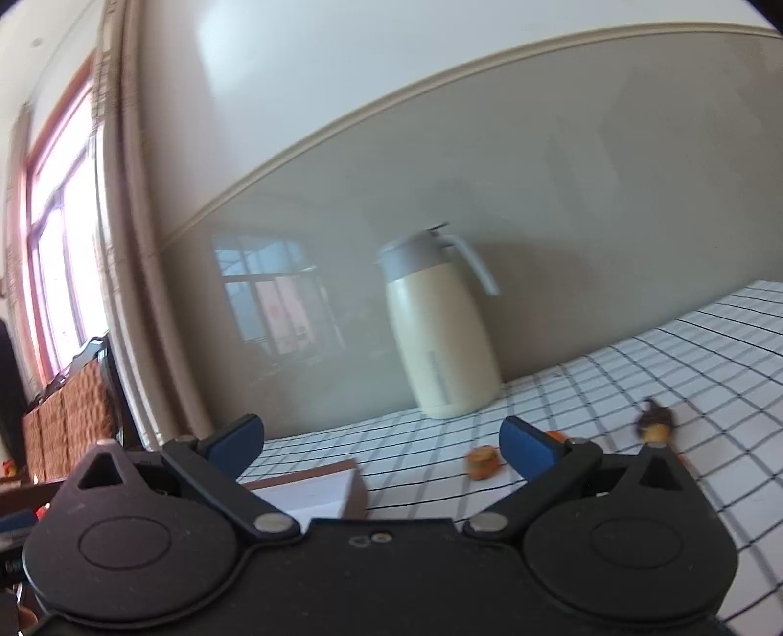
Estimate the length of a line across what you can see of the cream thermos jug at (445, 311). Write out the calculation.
Actual size ~ 26.2 cm
Opposite edges: (429, 230), (465, 412)
Apparent size = sqrt((465 - 429)**2 + (412 - 230)**2) = 186 px
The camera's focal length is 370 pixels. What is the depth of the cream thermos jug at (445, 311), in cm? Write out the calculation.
Depth = focal length * actual size / apparent size = 370 * 26.2 / 186 = 52.1 cm
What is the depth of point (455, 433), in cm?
44.4
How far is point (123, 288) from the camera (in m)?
0.680
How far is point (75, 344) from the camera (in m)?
1.197
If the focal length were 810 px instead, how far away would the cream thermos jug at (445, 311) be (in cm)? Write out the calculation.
Depth = focal length * actual size / apparent size = 810 * 26.2 / 186 = 114.1 cm
